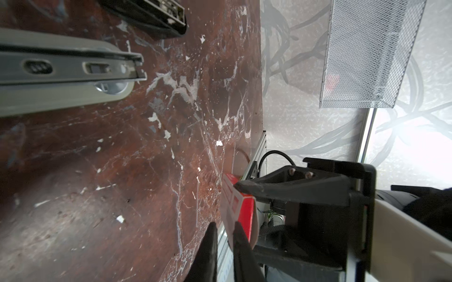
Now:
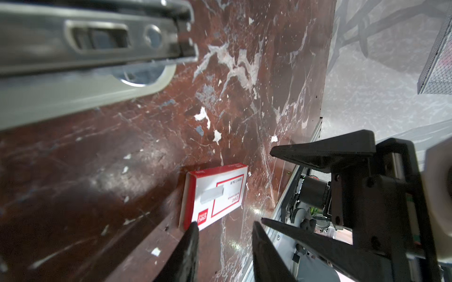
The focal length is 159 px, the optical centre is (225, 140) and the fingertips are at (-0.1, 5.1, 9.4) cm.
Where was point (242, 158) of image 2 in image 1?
[190, 155]
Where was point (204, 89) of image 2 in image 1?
[154, 100]
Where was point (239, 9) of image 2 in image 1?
[177, 51]
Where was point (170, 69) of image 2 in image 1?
[130, 86]
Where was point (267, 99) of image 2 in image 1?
[208, 111]
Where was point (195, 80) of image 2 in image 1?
[147, 94]
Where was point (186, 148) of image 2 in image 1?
[142, 140]
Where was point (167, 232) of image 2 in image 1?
[129, 204]
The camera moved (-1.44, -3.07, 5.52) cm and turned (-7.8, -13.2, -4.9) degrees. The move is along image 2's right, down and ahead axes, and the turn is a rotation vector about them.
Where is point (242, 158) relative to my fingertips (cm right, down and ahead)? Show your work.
Match in image 1: (190, 155)
Lens distortion: small
With the camera's turn undone = (190, 155) rotated by (7.8, 13.2, 4.9) degrees = (227, 132)
Parallax in y = 132 - 158 = -26 px
Pixels from centre = 132 - 140 = -8 px
Depth = (focal length * move down - pixels from centre * move ahead) / parallax = (159 * (-3.07) - (-8) * 5.52) / (-26) = (-488.13 - (-44.16)) / (-26) = -443.97 / (-26) = 17.1 cm
Right of the camera: about 1.9 cm
Down from the camera: about 1.8 cm
Offset = (right, down, depth) - fingertips = (1.9, 1.8, 17.1) - (-0.1, 5.1, 9.4) = (2.0, -3.3, 7.7) cm
Would closing now pinch that exact spot? no
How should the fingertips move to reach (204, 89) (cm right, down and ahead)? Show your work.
Match in image 1: (154, 100)
Lens distortion: small, but non-square pixels can throw off triangulation
Depth: about 10.6 cm
Right of the camera: about -1.4 cm
Down from the camera: about -3.2 cm
Offset = (right, down, depth) - fingertips = (-1.4, -3.2, 10.6) - (-0.1, 5.1, 9.4) = (-1.3, -8.3, 1.2) cm
Would closing now pinch that exact spot? no
